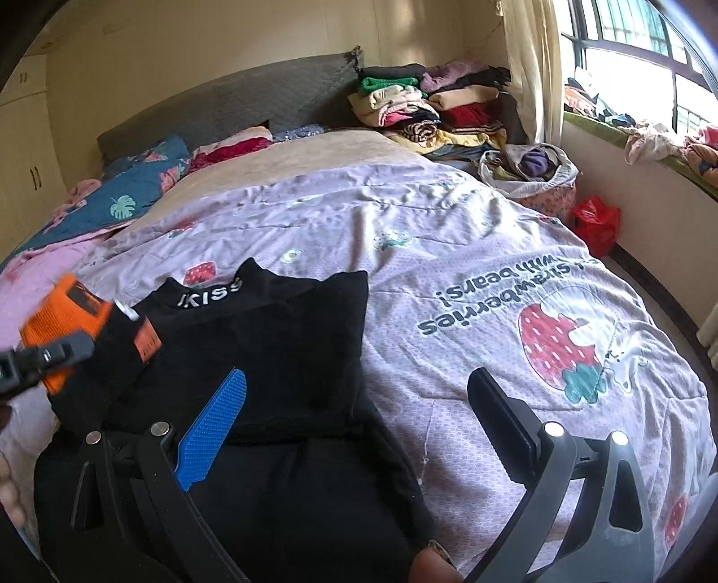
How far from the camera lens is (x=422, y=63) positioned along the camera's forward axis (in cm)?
164.4

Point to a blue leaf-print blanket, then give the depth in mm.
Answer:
(135,193), 772 mm

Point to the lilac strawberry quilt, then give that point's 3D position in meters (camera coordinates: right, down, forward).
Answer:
(494, 251), at (0.173, -0.054, 0.313)

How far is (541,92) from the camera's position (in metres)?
0.957

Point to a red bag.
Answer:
(597, 220)

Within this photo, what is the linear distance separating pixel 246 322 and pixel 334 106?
6.108ft

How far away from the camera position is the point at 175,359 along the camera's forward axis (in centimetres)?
22.9

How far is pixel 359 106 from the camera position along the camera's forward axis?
145.0 cm

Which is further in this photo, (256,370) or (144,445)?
(256,370)

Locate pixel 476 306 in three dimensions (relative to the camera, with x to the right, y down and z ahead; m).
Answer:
(0.118, 0.011, 0.255)

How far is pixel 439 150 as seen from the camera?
1328mm

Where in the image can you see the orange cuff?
(59, 314)

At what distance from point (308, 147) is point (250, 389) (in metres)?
1.187

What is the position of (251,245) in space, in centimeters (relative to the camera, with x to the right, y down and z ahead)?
(-16.6, -7.7, 40.9)

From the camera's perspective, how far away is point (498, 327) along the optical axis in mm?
229

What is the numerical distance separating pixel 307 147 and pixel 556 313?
4.032 feet

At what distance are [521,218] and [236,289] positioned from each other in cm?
44.8

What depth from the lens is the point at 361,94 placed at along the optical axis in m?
1.401

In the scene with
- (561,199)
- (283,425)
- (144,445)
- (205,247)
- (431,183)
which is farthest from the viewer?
(561,199)

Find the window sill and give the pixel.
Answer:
[612,133]

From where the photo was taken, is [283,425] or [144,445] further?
[283,425]

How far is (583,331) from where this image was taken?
0.206 meters
